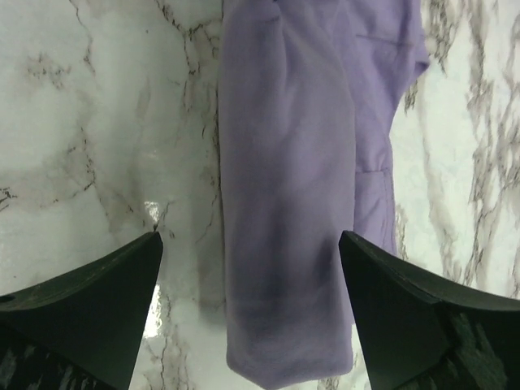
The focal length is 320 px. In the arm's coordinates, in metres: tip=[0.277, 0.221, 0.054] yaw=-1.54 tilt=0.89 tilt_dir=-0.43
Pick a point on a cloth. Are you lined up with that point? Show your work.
Cloth: pixel (309, 97)
Going straight down, the gripper lands at: (249, 238)
Offset right in the image ~ 0.029 m
Offset up in the image ~ 0.065 m
Image right, in the arm's axes = (cos(yaw), sin(yaw)) = (cos(-1.54), sin(-1.54)) = (0.031, -1.000)
Image up, in the arm's axes = (-sin(yaw), cos(yaw)) = (1.000, 0.031)
Move = offset right * image right + offset up * image up = 0.029 * (0.031, -1.000) + 0.065 * (1.000, 0.031) = (0.066, -0.027) m
Target = tip + move = (0.277, 0.221) + (0.066, -0.027) = (0.343, 0.194) m
Distance to move = sqrt(0.066**2 + (-0.027)**2) = 0.071 m
Lined up (within 0.02 m)? 0.071 >= 0.02, so no
